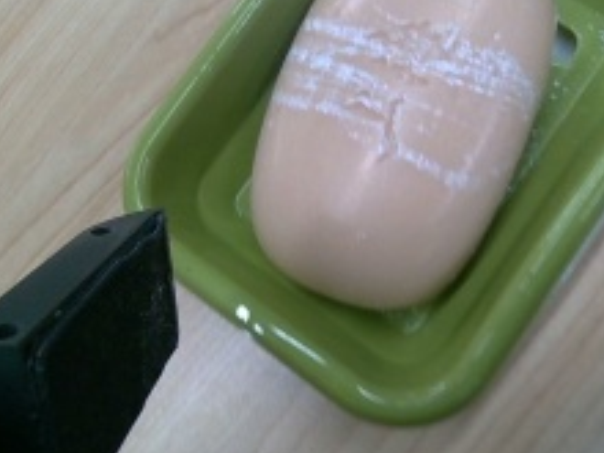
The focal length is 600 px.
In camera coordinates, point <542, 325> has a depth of 144 millimeters.
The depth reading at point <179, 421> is 165 millimeters.
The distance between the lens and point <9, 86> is 197 millimeters.
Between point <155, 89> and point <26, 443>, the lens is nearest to point <26, 443>.
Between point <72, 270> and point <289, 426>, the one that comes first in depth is point <72, 270>.
